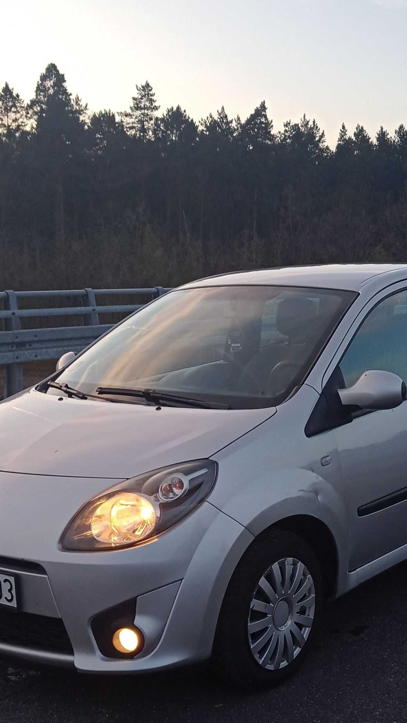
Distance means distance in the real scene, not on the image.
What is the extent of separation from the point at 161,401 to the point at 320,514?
2.83 ft

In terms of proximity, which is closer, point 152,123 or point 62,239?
point 62,239

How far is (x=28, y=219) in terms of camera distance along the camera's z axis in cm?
6548

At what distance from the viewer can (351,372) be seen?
4203 mm

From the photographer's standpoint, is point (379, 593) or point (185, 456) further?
point (379, 593)

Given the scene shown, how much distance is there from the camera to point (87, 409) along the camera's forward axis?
4.17m

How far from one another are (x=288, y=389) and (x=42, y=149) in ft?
212

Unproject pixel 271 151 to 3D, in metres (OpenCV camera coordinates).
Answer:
(5.35, -16.28, 76.56)

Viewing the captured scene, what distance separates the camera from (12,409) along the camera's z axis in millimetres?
4396

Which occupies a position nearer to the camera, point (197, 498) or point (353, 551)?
point (197, 498)

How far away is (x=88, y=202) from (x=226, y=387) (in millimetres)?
64026

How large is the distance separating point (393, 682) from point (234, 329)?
1.76 m

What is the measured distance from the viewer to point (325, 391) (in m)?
4.04

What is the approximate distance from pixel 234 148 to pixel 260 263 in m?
32.6

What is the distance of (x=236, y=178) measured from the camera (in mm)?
74645

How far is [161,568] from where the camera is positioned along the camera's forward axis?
3.29 meters

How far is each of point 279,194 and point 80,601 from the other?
72524 millimetres

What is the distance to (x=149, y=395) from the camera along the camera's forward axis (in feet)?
14.0

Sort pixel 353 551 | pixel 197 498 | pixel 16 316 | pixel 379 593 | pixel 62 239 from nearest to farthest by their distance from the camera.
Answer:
1. pixel 197 498
2. pixel 353 551
3. pixel 379 593
4. pixel 16 316
5. pixel 62 239

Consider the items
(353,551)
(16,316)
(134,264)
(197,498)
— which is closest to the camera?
(197,498)

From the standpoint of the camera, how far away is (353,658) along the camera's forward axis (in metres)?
4.00

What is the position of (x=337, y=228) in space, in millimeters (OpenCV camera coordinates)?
(8837, -8773, 64435)

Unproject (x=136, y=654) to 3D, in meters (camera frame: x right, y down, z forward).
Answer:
(-0.23, 1.00, 3.30)
